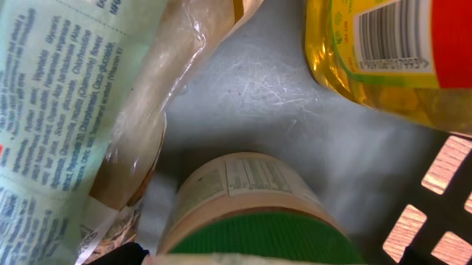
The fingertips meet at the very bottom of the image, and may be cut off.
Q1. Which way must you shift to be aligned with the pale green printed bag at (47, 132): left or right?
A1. left

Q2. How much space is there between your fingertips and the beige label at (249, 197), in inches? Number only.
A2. 0.9

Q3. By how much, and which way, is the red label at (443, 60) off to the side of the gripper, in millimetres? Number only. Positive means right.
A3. 35

